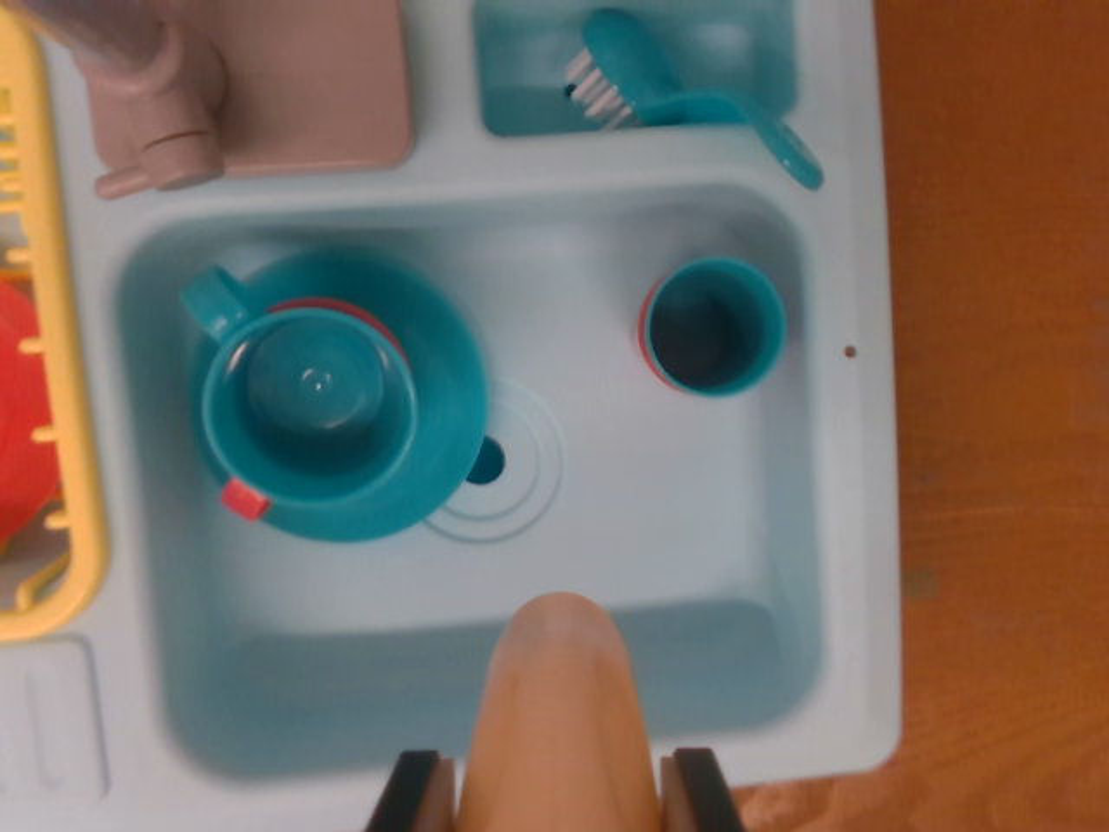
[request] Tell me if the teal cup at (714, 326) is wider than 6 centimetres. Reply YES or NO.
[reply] NO
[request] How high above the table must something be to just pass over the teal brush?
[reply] 12.6 centimetres
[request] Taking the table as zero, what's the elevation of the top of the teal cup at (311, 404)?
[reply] 10.7 centimetres
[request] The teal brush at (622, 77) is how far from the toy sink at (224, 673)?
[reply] 23.4 centimetres
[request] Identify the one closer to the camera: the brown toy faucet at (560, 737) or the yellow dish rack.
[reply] The brown toy faucet
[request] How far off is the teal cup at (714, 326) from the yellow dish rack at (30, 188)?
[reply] 20.9 centimetres
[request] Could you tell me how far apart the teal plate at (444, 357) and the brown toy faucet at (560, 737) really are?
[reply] 24.2 centimetres
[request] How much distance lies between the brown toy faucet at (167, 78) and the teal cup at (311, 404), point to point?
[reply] 12.3 centimetres
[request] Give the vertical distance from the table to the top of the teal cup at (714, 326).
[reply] 9.7 centimetres
